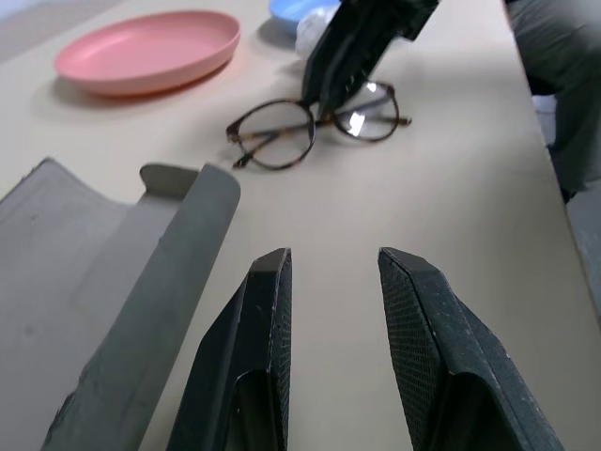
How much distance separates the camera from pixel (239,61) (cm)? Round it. Estimated at 39 centimetres.
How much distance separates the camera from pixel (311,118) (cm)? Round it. Estimated at 28 centimetres.
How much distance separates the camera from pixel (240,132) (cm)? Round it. Estimated at 28 centimetres.
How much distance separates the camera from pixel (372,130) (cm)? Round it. Estimated at 27 centimetres.
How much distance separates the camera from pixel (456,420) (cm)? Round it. Estimated at 6 centimetres.
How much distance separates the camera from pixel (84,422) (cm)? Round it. Estimated at 10 centimetres.
